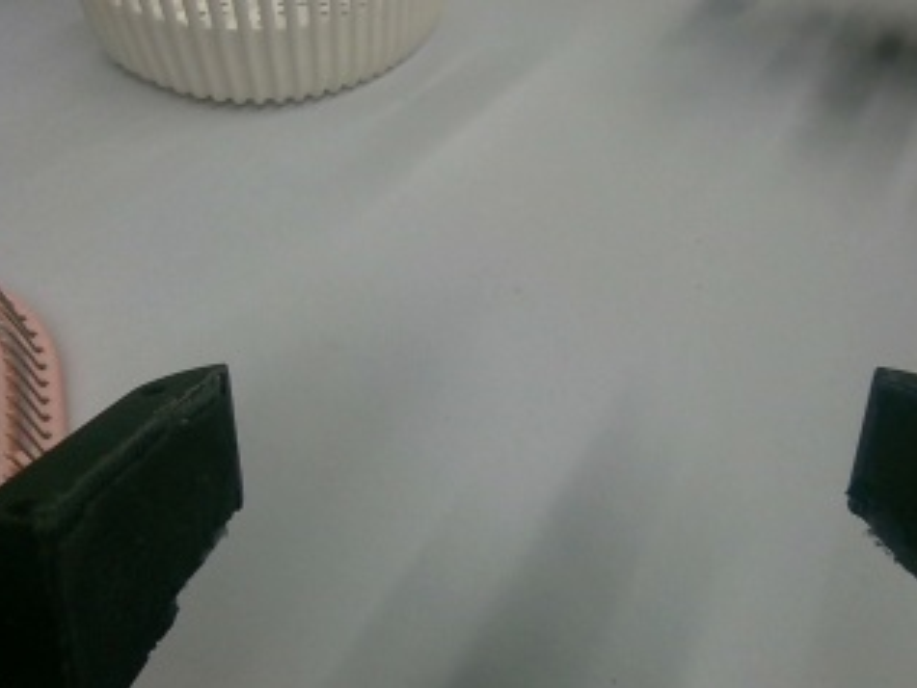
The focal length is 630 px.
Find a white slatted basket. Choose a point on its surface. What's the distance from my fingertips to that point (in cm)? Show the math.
Where the fingertips would meet: pixel (546, 383), depth ≈ 11.2 cm
White slatted basket: pixel (261, 50), depth ≈ 21.3 cm
Forward = object depth − fingertip depth = 21.3 − 11.2 = 10.1 cm
Right of the fingertips ≈ -8.7 cm
Down from the fingertips ≈ -10.8 cm
Total distance = √(forward² + right² + down²) = √(10.1² + (-8.7)² + (-10.8)²) = 17.2 cm
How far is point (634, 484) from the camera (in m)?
0.161
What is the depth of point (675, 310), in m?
0.199
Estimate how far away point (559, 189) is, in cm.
22.7
